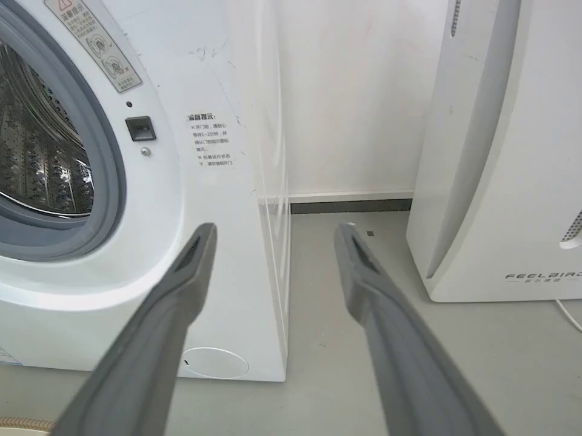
Prompt: If I drew a straight line from the appliance @ x=538, y=152 to pixel x=536, y=90, how long would it be? No need to be exact.
Response: 87 millimeters

Prompt: Find the distance between the appliance @ x=538, y=152 and the camera. No need to be exact.
Response: 413 millimeters

Prompt: Guess how far pixel x=108, y=264 is from the lens. No need to be exact.
Response: 374 millimeters

